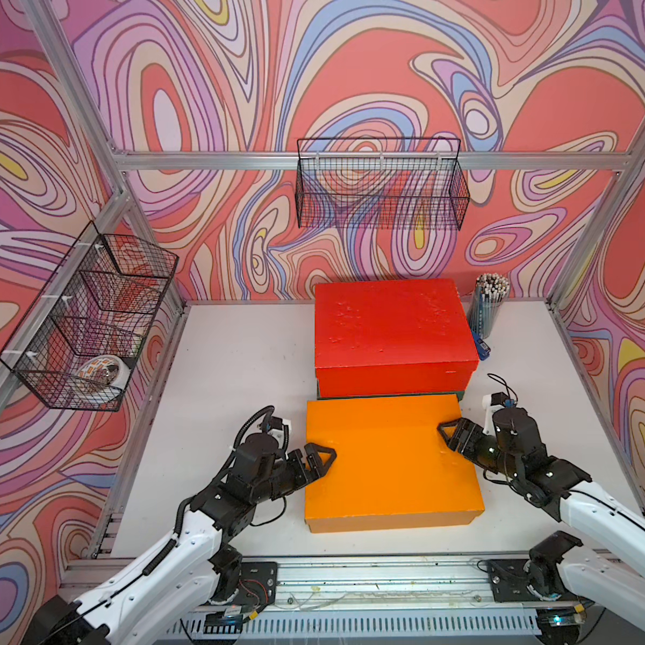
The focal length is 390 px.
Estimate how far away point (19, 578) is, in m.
0.659
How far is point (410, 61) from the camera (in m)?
0.791
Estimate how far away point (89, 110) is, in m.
0.808
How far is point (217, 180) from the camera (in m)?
0.968
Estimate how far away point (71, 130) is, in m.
0.798
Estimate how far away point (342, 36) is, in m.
0.758
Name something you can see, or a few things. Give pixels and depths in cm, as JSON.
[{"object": "patterned bowl in basket", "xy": [101, 378], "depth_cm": 70.9}, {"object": "clear cup of pencils", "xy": [491, 291], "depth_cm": 100.1}]
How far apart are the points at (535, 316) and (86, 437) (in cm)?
122.8
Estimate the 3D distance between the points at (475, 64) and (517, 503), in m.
0.916
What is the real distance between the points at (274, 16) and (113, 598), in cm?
95.2
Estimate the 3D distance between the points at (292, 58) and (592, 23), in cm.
57.4
